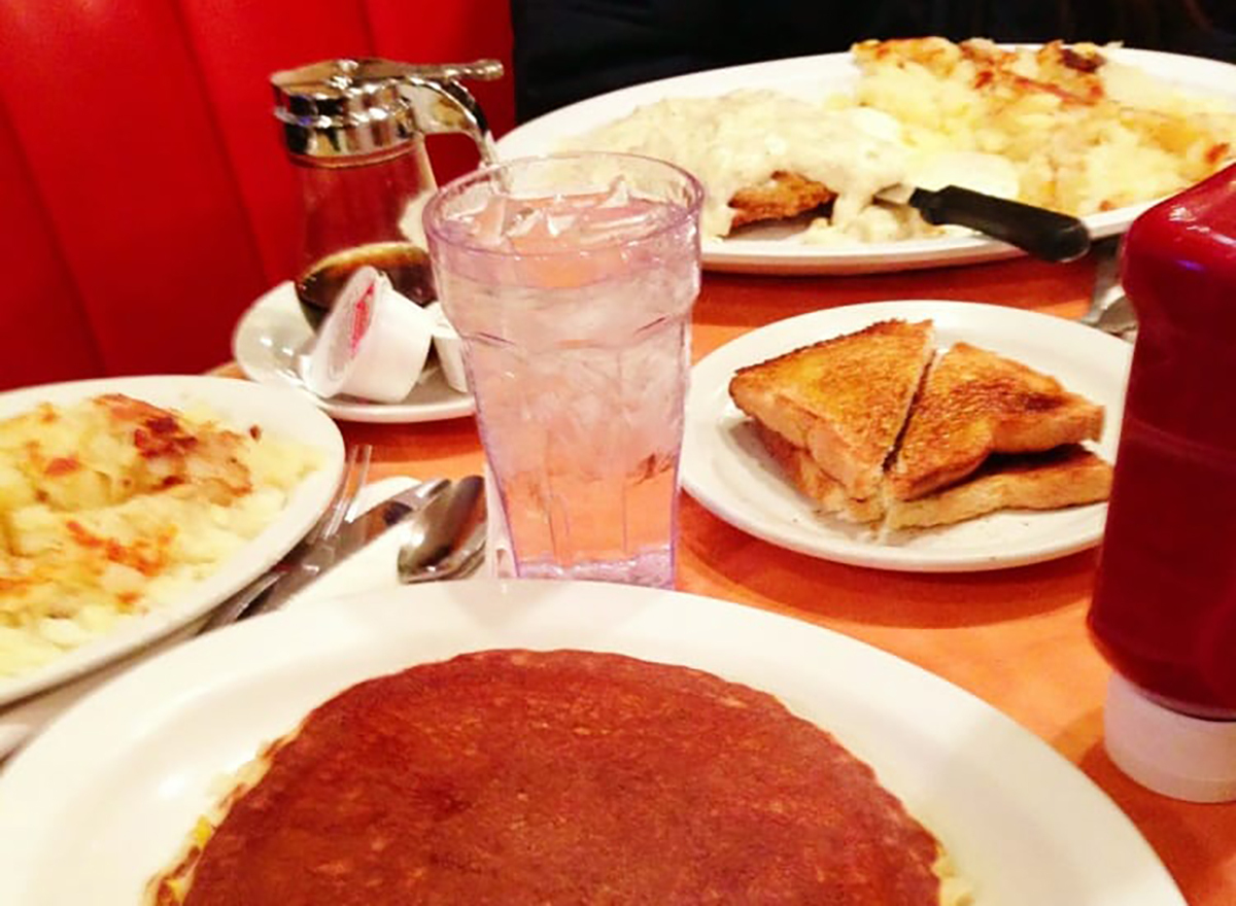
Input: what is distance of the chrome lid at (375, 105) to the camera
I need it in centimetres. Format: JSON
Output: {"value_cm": 79.3}
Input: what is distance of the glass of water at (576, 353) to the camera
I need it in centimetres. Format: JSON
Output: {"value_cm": 62.7}
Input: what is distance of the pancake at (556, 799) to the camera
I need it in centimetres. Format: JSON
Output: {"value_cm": 55.5}
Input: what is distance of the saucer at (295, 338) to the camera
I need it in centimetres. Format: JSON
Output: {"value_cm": 85.7}
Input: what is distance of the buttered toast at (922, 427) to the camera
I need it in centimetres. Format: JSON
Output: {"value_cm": 69.6}
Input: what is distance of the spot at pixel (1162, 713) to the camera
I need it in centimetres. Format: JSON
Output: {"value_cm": 55.6}
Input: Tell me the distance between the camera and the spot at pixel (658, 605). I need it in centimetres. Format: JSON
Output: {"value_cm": 61.6}
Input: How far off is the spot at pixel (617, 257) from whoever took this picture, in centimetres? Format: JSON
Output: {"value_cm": 61.6}
